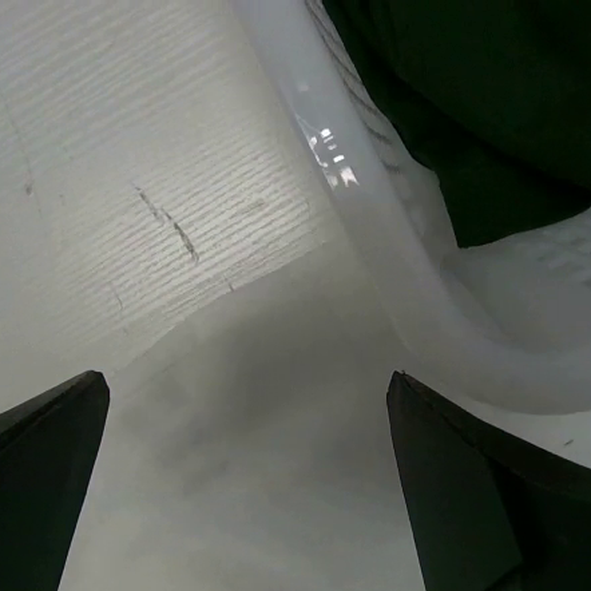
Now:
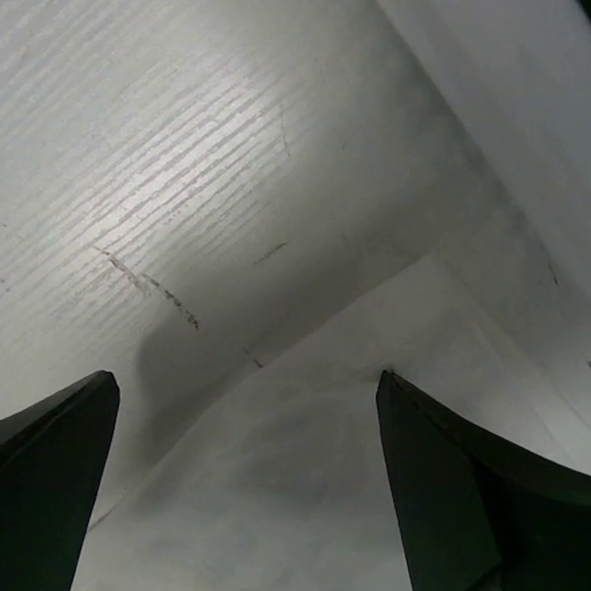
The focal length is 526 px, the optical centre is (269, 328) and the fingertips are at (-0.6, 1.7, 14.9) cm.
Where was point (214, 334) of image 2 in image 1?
[205, 262]
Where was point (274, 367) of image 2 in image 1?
[245, 293]
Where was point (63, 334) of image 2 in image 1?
[95, 243]
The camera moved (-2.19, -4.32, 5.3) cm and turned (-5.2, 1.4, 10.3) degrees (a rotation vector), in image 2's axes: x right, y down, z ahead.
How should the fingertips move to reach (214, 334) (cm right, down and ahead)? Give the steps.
In image 1: (205, 262)
Lens distortion: small
With the camera's turn undone = (205, 262) rotated by (5.2, -1.4, -10.3) degrees = (176, 227)
Parallax in y = 227 − 334 = -107 px
Pixels from centre = 227 − 328 = -101 px
Depth = (focal length × move down − pixels from centre × move ahead) ÷ parallax = (526 × (-4.32) − (-101) × 5.3) ÷ (-107) = (-2272.32 − (-535.3)) ÷ (-107) = -1737.02 ÷ (-107) = 16.2 cm
Right of the camera = (x − centre x) × depth ÷ focal length = (214 − 269) × 16.2 ÷ 526 = -1.7 cm
Down from the camera = (y − centre y) × depth ÷ focal length = (334 − 328) × 16.2 ÷ 526 = 0.2 cm
From the fingertips = (right, down, depth) − fingertips = (-1.7, 0.2, 16.2) − (-0.6, 1.7, 14.9) = (-1.1, -1.5, 1.3) cm
Between the fingers? no
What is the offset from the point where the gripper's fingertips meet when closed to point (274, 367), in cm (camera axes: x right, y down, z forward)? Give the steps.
In image 1: (245, 293)
Lens distortion: small
With the camera's turn undone = (245, 293) rotated by (5.2, -1.4, -10.3) degrees = (222, 251)
Parallax in y = 251 − 367 = -116 px
Pixels from centre = 251 − 328 = -77 px
Depth = (focal length × move down − pixels from centre × move ahead) ÷ parallax = (526 × (-4.32) − (-77) × 5.3) ÷ (-116) = (-2272.32 − (-408.1)) ÷ (-116) = -1864.22 ÷ (-116) = 16.1 cm
Right of the camera = (x − centre x) × depth ÷ focal length = (274 − 269) × 16.1 ÷ 526 = 0.2 cm
Down from the camera = (y − centre y) × depth ÷ focal length = (367 − 328) × 16.1 ÷ 526 = 1.2 cm
From the fingertips = (right, down, depth) − fingertips = (0.2, 1.2, 16.1) − (-0.6, 1.7, 14.9) = (0.8, -0.5, 1.2) cm
Between the fingers? maybe
